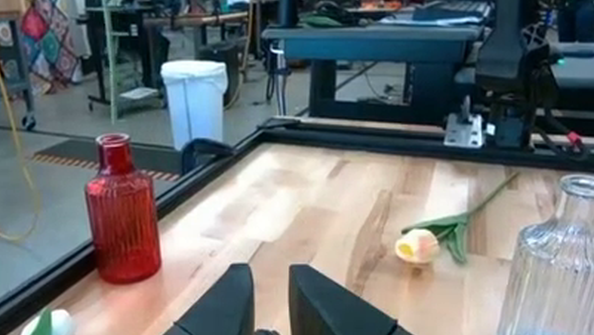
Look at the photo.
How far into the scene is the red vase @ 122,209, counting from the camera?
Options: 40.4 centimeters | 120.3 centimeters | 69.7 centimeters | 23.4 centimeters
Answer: 40.4 centimeters
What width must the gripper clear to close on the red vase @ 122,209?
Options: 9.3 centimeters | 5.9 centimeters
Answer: 5.9 centimeters
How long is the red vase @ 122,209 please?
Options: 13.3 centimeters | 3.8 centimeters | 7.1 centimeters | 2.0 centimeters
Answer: 13.3 centimeters
